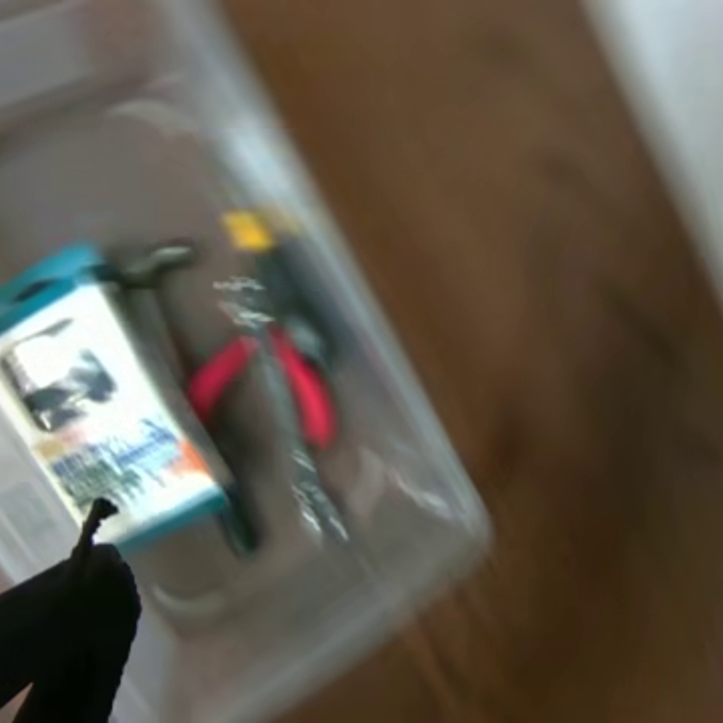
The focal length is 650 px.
<question>What's the distance between the gripper's fingertips and the container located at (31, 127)? Answer in cm.</question>
<answer>37.7cm</answer>
